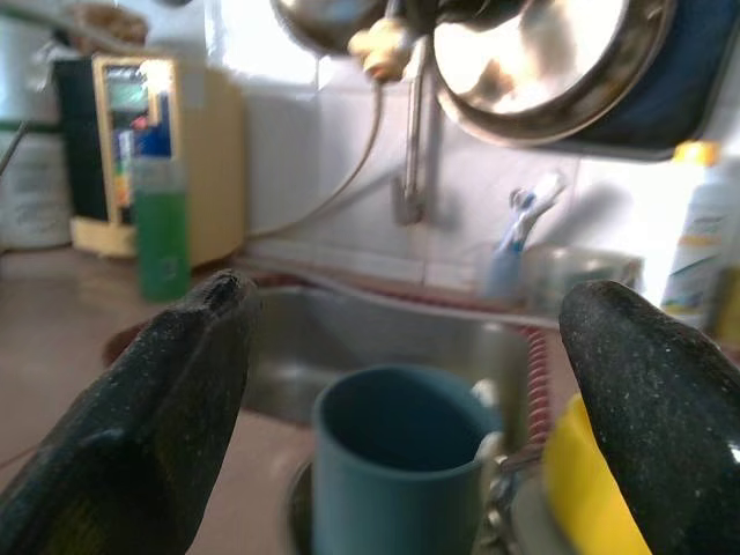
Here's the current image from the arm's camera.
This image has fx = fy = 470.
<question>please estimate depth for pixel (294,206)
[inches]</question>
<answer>29</answer>
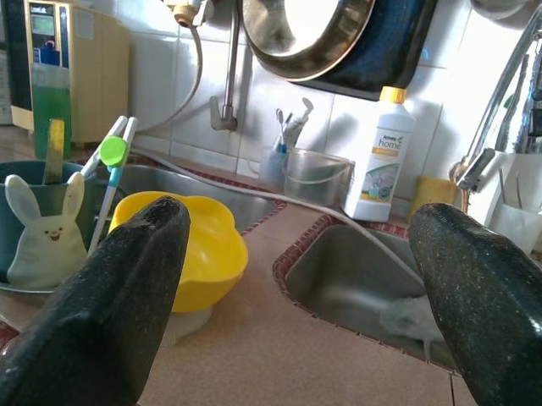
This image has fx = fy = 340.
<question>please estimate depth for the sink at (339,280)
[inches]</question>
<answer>24</answer>
